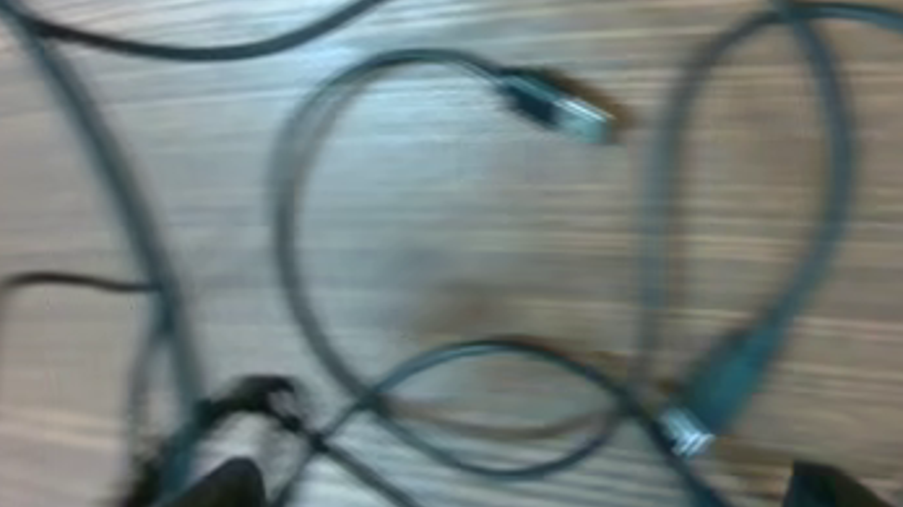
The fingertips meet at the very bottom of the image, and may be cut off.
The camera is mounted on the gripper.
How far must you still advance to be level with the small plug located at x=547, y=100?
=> 15.0 centimetres
